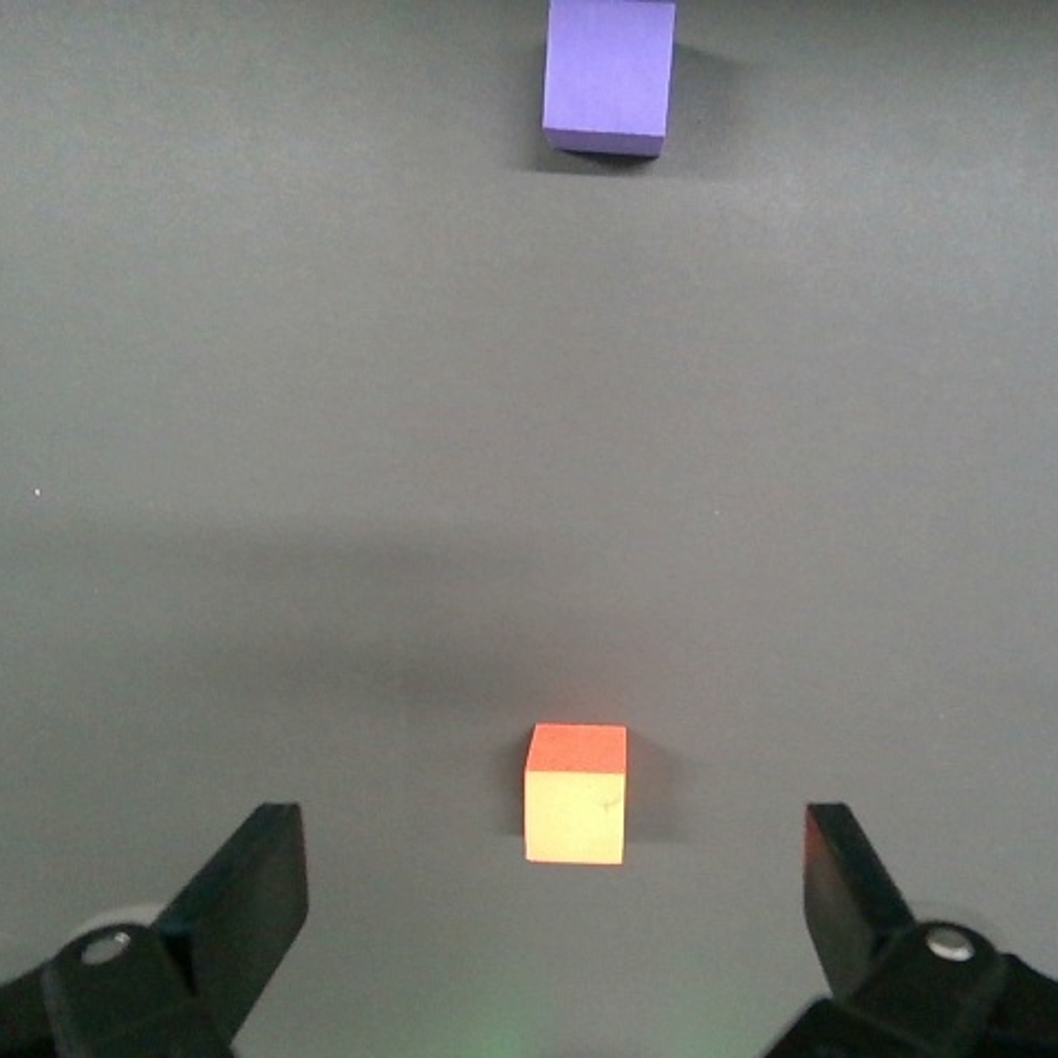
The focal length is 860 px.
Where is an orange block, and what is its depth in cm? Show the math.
Location: (576, 770)
Edges: (575, 726), (575, 862)
Size in pixels = 862 - 726 = 136 px
Real size ≈ 8.3 cm
Depth = focal length · real size / size in pixels = 860 · 8.3 / 136 = 52.5 cm
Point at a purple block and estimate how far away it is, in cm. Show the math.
Location: (611, 45)
Edges: (545, 71), (668, 79)
Size in pixels = √((668 - 545)² + (79 - 71)²) = 123 px
Real size ≈ 6.0 cm
Depth = focal length · real size / size in pixels = 860 · 6.0 / 123 = 42.0 cm
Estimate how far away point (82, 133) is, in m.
0.486
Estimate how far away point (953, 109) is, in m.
0.466
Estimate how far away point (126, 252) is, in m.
0.501
